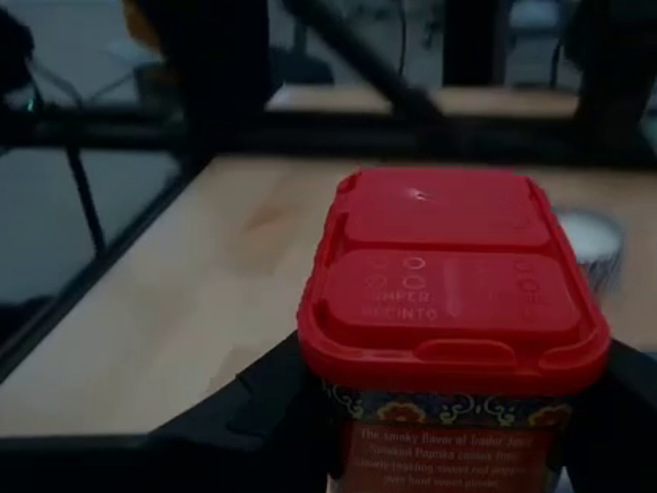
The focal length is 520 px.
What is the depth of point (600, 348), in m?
0.071
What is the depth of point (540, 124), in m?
0.472
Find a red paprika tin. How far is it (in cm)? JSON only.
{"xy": [455, 329], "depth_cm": 7.1}
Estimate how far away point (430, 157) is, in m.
0.461
